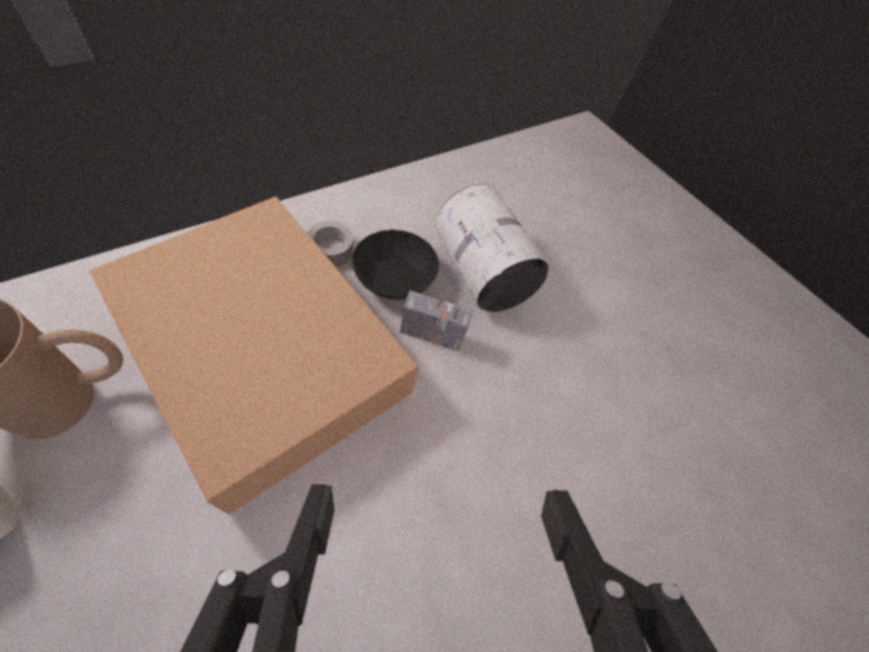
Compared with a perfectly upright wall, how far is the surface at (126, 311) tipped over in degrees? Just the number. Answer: 90
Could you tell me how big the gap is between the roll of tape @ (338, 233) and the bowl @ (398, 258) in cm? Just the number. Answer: 1.1
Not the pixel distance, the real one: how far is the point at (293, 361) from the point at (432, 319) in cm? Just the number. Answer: 12.6
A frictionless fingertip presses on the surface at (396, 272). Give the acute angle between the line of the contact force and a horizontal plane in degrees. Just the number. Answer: 90
